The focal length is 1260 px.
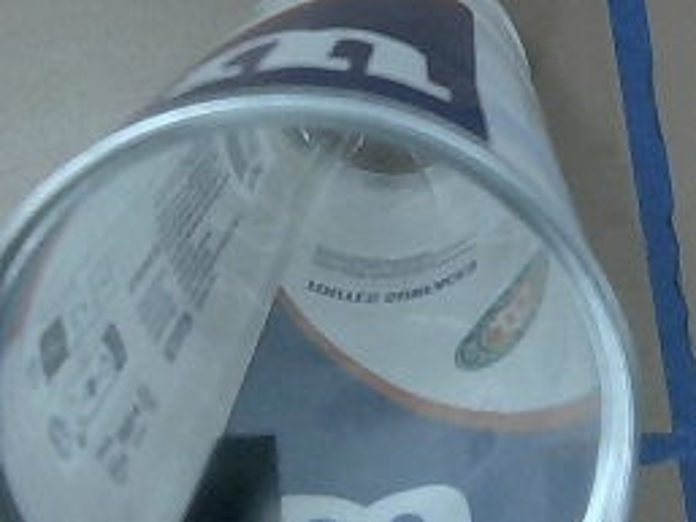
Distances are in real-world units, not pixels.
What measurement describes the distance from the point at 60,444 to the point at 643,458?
0.724 ft

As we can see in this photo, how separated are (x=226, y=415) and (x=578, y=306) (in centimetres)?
8.2

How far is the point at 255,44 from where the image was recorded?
0.644 ft

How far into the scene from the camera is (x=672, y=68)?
13.07 inches

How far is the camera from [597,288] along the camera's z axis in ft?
0.496

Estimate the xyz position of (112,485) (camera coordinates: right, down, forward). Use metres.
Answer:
(-0.034, 0.032, 0.185)

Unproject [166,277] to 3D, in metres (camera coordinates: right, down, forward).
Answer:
(-0.031, 0.003, 0.218)

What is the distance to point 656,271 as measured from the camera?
1.131 feet

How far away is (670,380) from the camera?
1.154 feet

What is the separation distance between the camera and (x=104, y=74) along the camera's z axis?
34.2 cm

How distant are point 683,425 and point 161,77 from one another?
6.91 inches

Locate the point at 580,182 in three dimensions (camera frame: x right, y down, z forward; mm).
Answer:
(64, -22, 341)

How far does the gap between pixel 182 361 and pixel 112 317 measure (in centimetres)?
1.9

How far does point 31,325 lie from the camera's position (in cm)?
17.4

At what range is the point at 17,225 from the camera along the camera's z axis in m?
0.157

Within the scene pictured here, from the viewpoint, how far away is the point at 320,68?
0.563ft

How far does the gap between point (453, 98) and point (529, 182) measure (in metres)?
0.025
